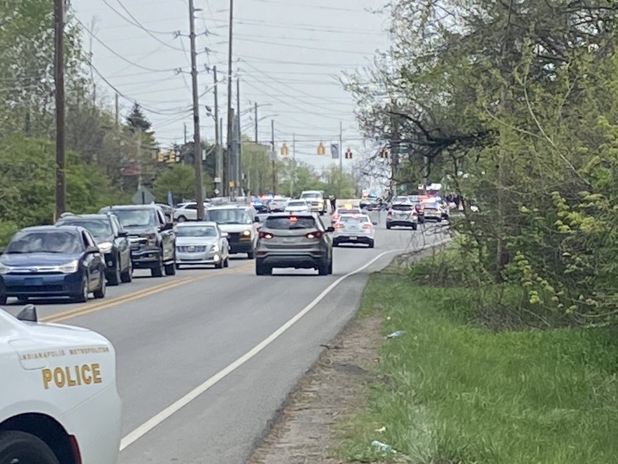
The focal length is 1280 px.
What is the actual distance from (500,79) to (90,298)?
10.4 metres

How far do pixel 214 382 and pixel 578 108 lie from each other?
7671 millimetres

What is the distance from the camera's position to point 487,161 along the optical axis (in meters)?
21.1

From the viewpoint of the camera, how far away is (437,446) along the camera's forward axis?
369 inches

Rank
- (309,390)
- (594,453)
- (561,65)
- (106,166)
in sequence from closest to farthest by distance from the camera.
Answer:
1. (594,453)
2. (309,390)
3. (561,65)
4. (106,166)

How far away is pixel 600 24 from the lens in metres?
22.6

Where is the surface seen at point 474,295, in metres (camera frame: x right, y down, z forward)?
(3.00, 1.16, 23.24)

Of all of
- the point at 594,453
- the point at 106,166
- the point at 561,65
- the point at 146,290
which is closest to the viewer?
the point at 594,453

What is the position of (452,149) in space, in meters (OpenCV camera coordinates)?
(3.13, -1.79, 27.81)

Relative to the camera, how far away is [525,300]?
67.9ft

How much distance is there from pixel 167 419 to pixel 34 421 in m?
5.29

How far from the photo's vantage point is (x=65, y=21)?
50830 mm

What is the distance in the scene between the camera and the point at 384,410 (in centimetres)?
1127

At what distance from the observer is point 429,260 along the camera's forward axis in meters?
30.5

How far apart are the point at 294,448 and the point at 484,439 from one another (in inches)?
60.0

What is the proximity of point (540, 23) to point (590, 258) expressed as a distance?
7497 mm

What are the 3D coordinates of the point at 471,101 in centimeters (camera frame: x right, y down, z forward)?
(300, -242, 2368)

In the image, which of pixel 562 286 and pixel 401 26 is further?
pixel 401 26

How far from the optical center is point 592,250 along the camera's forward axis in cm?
1641

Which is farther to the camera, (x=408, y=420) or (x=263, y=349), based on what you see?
(x=263, y=349)

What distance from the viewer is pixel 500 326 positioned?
20190 mm

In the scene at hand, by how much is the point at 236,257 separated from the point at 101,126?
25.0 m

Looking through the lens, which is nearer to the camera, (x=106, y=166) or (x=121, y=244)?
(x=121, y=244)
